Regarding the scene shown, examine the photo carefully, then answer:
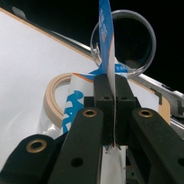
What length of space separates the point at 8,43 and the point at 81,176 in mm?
370

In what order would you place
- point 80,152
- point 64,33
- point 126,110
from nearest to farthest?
point 80,152 < point 126,110 < point 64,33

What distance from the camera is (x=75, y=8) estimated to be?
45.87 inches

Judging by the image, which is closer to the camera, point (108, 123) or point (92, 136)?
point (92, 136)

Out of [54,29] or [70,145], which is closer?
[70,145]

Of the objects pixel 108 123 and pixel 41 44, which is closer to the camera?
pixel 108 123

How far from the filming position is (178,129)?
4.383ft

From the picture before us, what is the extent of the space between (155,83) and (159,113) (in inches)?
49.21

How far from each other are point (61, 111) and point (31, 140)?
11.1 cm

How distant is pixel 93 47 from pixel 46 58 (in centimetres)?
17.8

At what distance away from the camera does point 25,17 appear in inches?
52.68

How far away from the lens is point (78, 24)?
48.75 inches

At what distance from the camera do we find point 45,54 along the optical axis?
1.208 feet

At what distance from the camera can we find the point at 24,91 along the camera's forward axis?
0.286m

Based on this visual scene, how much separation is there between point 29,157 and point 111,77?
0.065m

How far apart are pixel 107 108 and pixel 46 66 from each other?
0.926 feet

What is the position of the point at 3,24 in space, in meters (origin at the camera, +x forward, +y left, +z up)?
(0.384, 0.203, 0.156)

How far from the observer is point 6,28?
14.88 inches

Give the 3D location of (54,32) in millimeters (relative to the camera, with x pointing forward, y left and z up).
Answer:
(1352, 307, 483)

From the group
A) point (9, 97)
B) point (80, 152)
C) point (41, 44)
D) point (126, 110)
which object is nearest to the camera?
point (80, 152)

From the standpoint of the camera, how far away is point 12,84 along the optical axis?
28.7 centimetres

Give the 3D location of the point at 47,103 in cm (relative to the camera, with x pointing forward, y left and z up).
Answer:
(17.7, 4.7, -1.3)

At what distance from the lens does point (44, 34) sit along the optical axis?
0.415 metres
